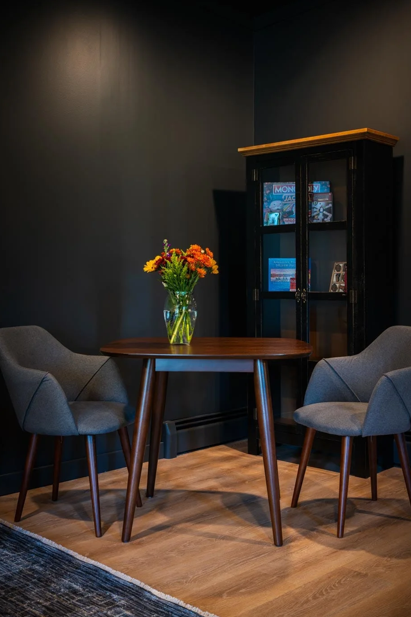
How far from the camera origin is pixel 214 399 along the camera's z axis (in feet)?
15.6

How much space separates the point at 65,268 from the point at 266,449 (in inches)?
64.6

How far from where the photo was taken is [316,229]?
4145 millimetres

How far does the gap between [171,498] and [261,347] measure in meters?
0.97

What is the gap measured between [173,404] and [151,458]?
3.29 feet

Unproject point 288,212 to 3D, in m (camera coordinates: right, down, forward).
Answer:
(0.52, -0.59, 4.29)

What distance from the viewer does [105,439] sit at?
4093 millimetres

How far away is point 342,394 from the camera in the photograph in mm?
3539

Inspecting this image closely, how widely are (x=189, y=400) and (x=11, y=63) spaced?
7.57 feet

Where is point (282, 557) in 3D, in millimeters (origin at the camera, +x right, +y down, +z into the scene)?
(305, 989, 2760)

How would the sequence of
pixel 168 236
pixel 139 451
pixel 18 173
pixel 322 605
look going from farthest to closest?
pixel 168 236 → pixel 18 173 → pixel 139 451 → pixel 322 605

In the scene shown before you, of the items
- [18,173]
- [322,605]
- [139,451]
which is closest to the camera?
[322,605]

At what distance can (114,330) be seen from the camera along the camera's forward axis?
13.7 ft

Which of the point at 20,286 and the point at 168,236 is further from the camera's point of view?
the point at 168,236

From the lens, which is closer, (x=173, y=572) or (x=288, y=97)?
(x=173, y=572)

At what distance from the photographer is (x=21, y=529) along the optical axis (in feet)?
9.97

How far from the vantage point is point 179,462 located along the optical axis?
4.26 meters

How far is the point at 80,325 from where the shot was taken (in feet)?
13.0

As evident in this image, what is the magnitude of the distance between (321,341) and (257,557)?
5.58 feet

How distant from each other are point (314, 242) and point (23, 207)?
5.56ft

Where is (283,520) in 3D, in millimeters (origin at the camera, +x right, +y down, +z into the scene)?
(356, 971, 3182)

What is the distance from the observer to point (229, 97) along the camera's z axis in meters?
4.88

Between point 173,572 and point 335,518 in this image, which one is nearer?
point 173,572
